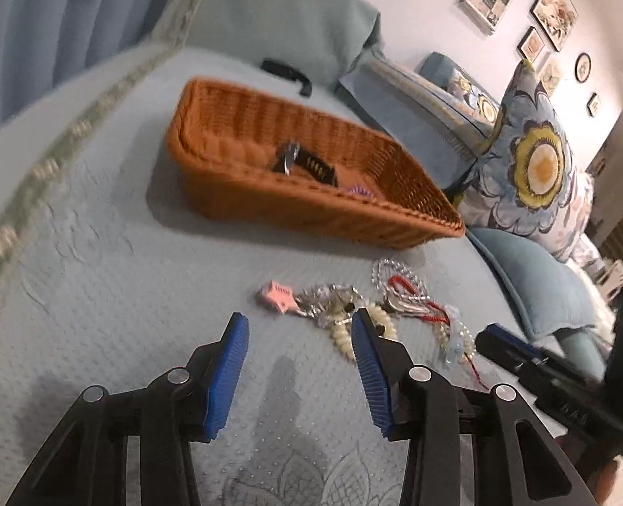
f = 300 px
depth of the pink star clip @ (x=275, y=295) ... 184 mm
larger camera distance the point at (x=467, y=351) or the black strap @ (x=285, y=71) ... the black strap @ (x=285, y=71)
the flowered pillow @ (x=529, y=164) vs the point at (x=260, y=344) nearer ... the point at (x=260, y=344)
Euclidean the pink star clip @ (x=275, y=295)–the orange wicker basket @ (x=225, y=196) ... 75 mm
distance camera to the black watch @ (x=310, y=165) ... 279 mm
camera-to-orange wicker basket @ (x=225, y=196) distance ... 192 mm
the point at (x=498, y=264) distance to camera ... 483 mm
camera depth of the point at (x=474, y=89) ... 1137 mm
